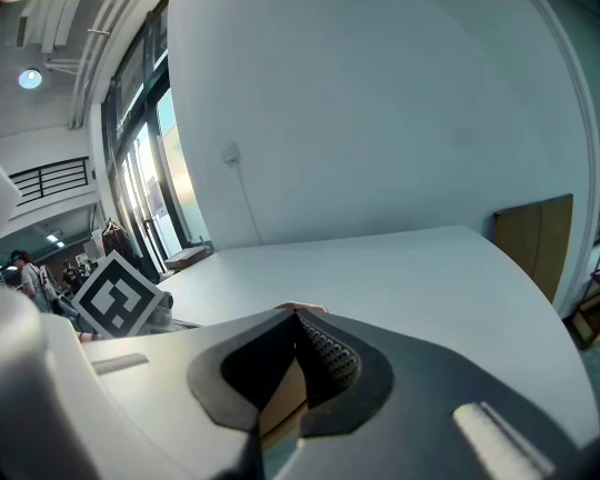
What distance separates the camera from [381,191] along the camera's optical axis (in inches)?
23.00

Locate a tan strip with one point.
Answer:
(282, 401)

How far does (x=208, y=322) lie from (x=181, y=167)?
167.7 cm

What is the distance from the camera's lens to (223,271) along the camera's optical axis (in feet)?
2.02

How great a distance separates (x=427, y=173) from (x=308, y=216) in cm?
50.4

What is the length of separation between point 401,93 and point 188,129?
1.11 m

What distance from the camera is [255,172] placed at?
742 mm

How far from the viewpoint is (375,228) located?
0.64 m

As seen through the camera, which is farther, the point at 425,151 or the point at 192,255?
the point at 192,255

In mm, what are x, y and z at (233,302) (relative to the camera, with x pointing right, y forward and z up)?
(-160, 382, -154)

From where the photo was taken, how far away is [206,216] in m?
0.96

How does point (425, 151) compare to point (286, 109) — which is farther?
point (286, 109)

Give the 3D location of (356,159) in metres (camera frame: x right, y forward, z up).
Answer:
(0.212, 0.573, 0.302)

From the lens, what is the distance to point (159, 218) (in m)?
1.79

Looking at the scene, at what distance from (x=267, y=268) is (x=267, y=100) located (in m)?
0.70

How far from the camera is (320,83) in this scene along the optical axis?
49.9 centimetres

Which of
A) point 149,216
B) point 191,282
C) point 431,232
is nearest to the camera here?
point 431,232

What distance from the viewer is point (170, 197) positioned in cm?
152.8
